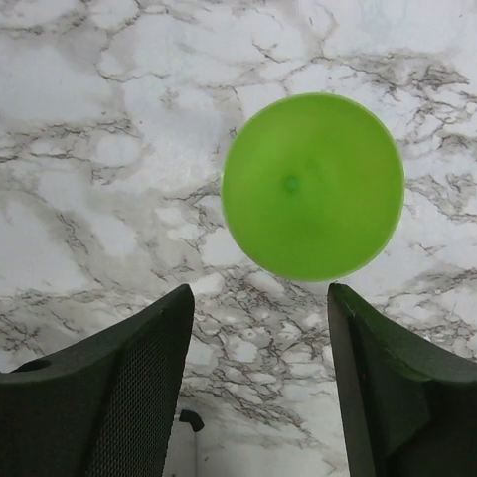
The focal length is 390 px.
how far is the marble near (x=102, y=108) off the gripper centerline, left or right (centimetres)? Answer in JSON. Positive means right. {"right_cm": -13.5}
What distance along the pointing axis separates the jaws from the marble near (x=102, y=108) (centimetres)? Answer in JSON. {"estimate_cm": 20.6}
